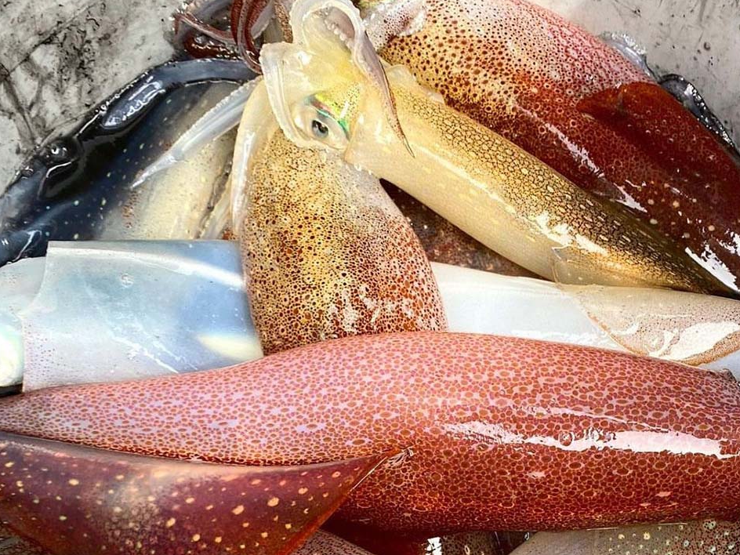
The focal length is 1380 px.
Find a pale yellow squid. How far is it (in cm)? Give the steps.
Location: (453, 157)
Edge pixels: (269, 45), (712, 288)
Span in the image = √((712 − 269)² + (288 − 45)²) = 505 px
Actual span ≈ 17.0 cm
Distance = focal length × actual span ÷ span in the image = 1380 × 17.0 ÷ 505 = 46.5 cm
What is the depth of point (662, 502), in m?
0.412
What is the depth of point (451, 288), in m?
0.458
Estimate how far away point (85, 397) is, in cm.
41.2
